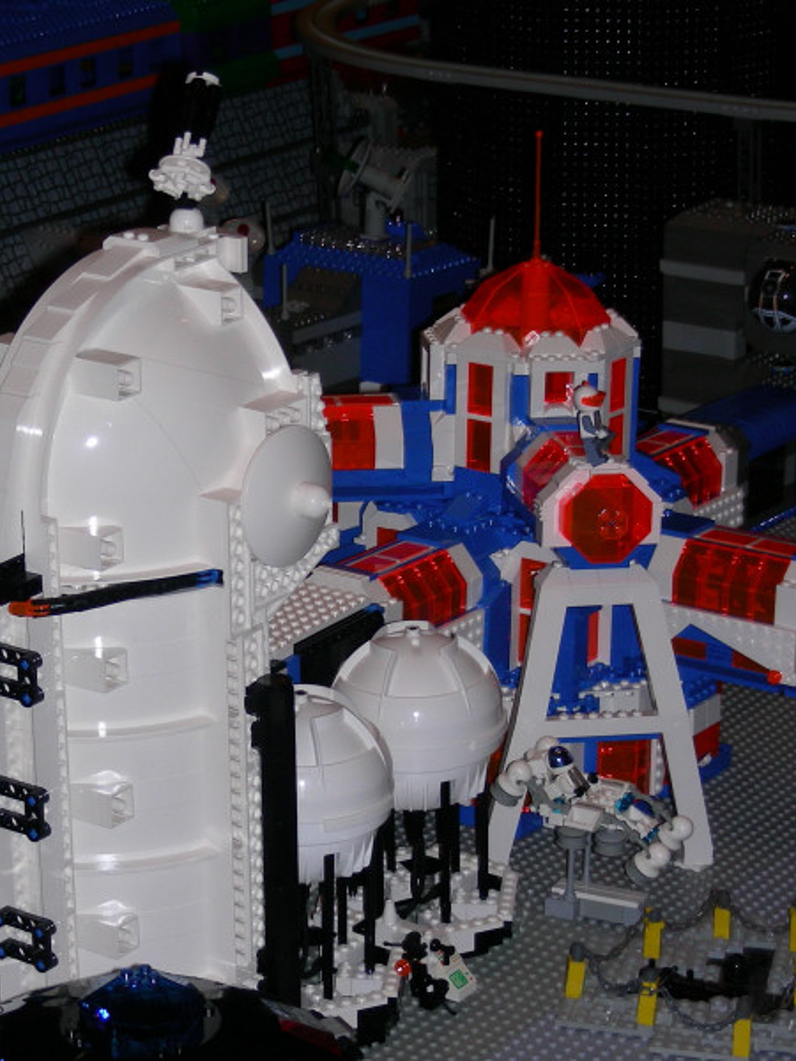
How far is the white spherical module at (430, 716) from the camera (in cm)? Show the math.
Endpoints: (382, 627), (471, 803)
True span: about 10.0 cm
Span in pixels = sqrt((471 - 382)^2 + (803 - 627)^2) = 197 px
Focal length: about 3230 px
Distance from the camera = focal length * true span / span in pixels = 3230 * 10.0 / 197 = 164.0 cm
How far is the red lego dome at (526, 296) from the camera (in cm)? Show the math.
Endpoints: (460, 312), (607, 310)
True span: about 8.3 cm
Span in pixels = sqrt((607 - 460)^2 + (312 - 310)^2) = 147 px
Distance from the camera = focal length * true span / span in pixels = 3230 * 8.3 / 147 = 182.4 cm
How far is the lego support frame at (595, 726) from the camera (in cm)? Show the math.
Endpoints: (547, 566), (711, 865)
True span: about 18.1 cm
Span in pixels = sqrt((711 - 547)^2 + (865 - 566)^2) = 341 px
Distance from the camera = focal length * true span / span in pixels = 3230 * 18.1 / 341 = 171.4 cm
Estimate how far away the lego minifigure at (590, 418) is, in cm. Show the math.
Endpoints: (584, 381), (600, 464)
True span: about 4.3 cm
Span in pixels = sqrt((600 - 584)^2 + (464 - 381)^2) = 85 px
Distance from the camera = focal length * true span / span in pixels = 3230 * 4.3 / 85 = 163.4 cm
